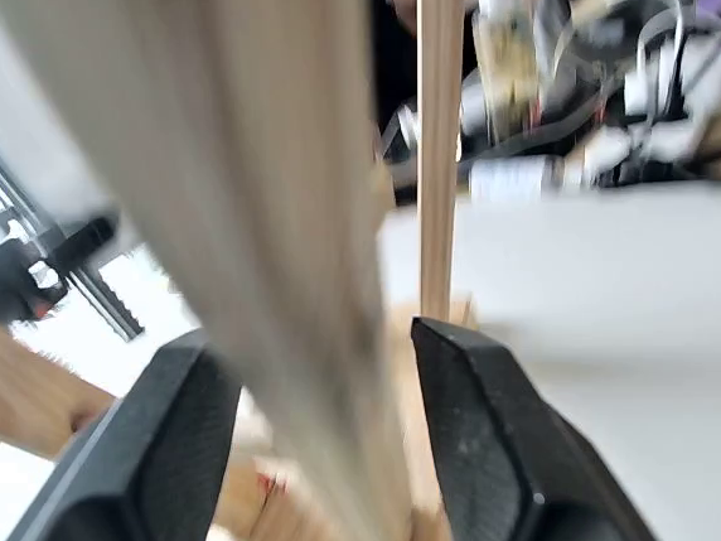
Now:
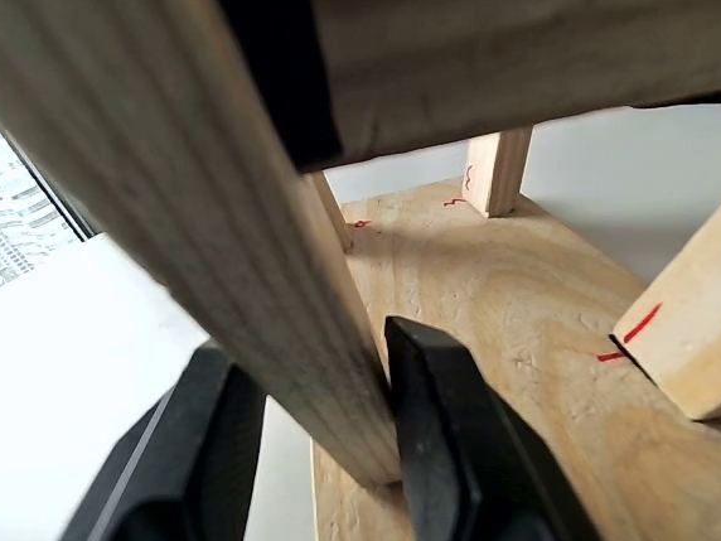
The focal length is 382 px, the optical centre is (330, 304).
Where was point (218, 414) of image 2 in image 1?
on the gripper
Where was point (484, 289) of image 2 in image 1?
hidden
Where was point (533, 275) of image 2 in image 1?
hidden
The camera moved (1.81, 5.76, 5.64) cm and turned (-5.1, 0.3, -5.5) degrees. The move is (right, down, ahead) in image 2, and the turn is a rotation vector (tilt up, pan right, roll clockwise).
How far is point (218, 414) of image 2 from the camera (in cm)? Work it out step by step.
Match in image 1: it moves with the camera, so can't triangulate
Depth ~ 6.2 cm
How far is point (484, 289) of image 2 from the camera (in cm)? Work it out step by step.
Match in image 1: hidden, so can't triangulate
Depth ~ 18.4 cm
